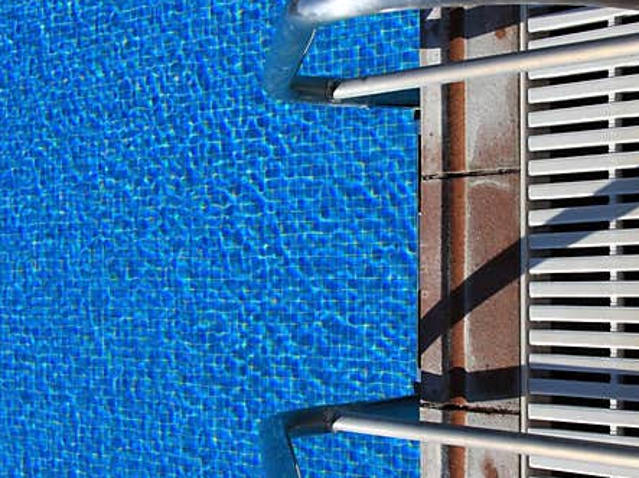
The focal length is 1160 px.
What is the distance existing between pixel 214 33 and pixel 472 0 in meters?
3.92

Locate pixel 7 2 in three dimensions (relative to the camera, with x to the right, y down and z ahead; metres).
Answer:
(-1.68, -1.27, 6.38)

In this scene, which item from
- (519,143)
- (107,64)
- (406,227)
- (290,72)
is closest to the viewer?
(290,72)

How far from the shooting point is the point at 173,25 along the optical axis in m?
5.75

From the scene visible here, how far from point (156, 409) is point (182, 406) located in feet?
0.53

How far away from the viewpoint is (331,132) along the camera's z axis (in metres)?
5.21

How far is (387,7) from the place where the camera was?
6.07 ft

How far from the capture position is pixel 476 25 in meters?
3.52

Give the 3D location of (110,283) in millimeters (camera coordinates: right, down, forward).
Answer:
(-1058, 228, 5926)

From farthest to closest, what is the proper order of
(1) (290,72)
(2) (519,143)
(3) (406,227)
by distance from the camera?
(3) (406,227), (2) (519,143), (1) (290,72)

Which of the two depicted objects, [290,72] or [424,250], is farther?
[424,250]

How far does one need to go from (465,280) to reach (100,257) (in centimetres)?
290

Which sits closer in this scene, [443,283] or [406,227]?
[443,283]

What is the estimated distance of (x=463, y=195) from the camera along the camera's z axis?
3525 millimetres

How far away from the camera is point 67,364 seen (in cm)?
608

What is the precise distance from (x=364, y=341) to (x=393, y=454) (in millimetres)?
510

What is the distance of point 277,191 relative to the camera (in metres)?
5.38

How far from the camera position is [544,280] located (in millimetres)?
3311

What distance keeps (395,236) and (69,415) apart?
2140 mm

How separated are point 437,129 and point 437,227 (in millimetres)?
301

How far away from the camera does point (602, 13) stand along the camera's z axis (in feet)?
10.5

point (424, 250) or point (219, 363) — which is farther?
point (219, 363)

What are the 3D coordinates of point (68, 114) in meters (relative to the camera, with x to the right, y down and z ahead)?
(-1.30, -0.64, 6.11)
